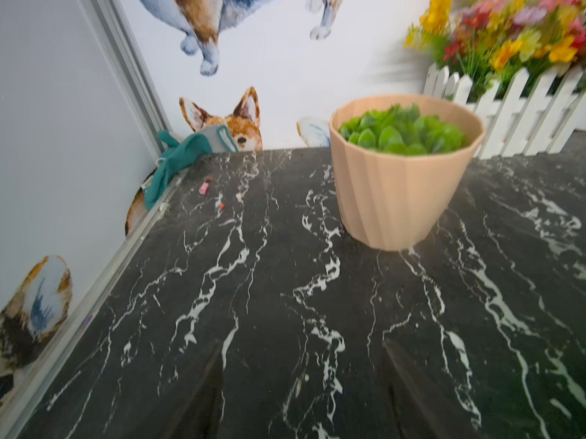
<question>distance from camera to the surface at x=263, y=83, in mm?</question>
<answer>430 mm</answer>
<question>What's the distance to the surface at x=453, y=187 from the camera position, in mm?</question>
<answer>211 mm</answer>
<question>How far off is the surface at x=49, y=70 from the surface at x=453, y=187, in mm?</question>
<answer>457 mm</answer>
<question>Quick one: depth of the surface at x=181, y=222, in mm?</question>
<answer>351 mm</answer>
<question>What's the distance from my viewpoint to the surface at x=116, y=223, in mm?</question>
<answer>400 mm</answer>
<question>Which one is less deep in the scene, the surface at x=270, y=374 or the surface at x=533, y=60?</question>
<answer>The surface at x=270, y=374</answer>
